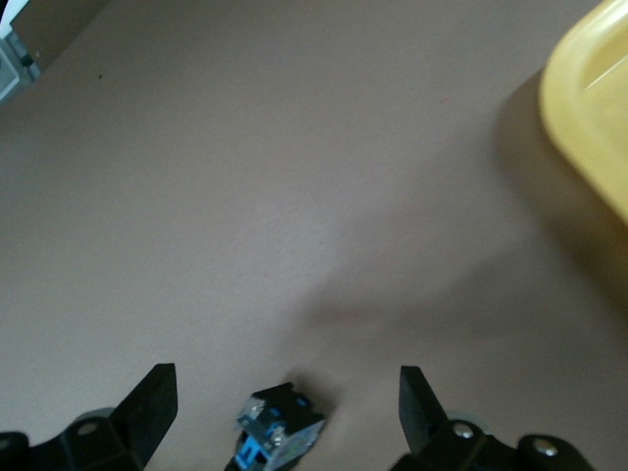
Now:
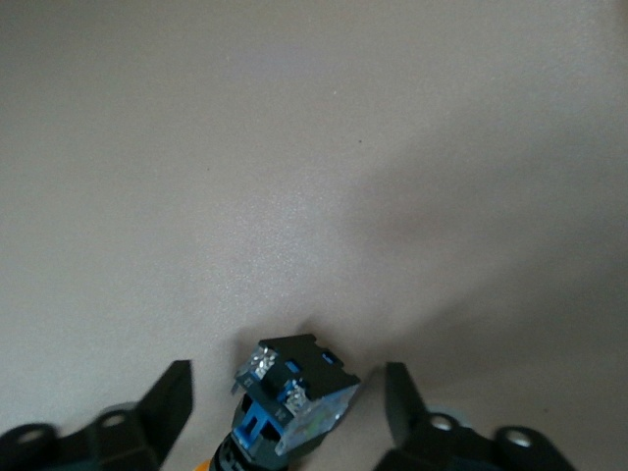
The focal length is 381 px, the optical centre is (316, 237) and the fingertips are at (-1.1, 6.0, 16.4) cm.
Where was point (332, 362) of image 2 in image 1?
[305, 404]
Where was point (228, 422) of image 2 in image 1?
[231, 451]
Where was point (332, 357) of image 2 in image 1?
[305, 400]
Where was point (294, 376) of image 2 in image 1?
[276, 419]
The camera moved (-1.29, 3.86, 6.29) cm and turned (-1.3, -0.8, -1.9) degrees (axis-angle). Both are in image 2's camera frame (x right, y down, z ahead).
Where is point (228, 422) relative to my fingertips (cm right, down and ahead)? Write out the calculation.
Match in image 1: (231, 451)
Lens distortion: small, but there's too little parallax to triangulate reliably
Estimated depth ~ 17.8 cm
Right of the camera = (x - centre x) * depth / focal length = (228 - 316) * 17.8 / 381 = -4.1 cm
Down from the camera = (y - centre y) * depth / focal length = (422 - 237) * 17.8 / 381 = 8.6 cm
Offset = (right, down, depth) - fingertips = (-4.1, 8.6, 17.8) - (-1.1, 6.0, 16.4) = (-3.0, 2.6, 1.4) cm
Would closing now pinch that exact spot? no
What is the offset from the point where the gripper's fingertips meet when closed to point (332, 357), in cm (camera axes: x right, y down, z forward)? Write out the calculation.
Match in image 1: (305, 400)
Lens distortion: small
Corrected for the turn = (305, 400) rotated by (1.3, 0.8, 1.9) degrees = (305, 389)
Shift in y = 389 - 357 = 32 px
Pixels from centre = 389 - 237 = 152 px
Depth = (focal length * move down - pixels from centre * move ahead) / shift = (381 * 3.86 - 152 * 6.29) / 32 = (1470.66 - 956.08) / 32 = 514.58 / 32 = 16.1 cm
Right of the camera = (x - centre x) * depth / focal length = (332 - 316) * 16.1 / 381 = 0.7 cm
Down from the camera = (y - centre y) * depth / focal length = (357 - 237) * 16.1 / 381 = 5.1 cm
Offset = (right, down, depth) - fingertips = (0.7, 5.1, 16.1) - (-1.1, 6.0, 16.4) = (1.8, -0.9, -0.3) cm
Would closing now pinch that exact spot? yes
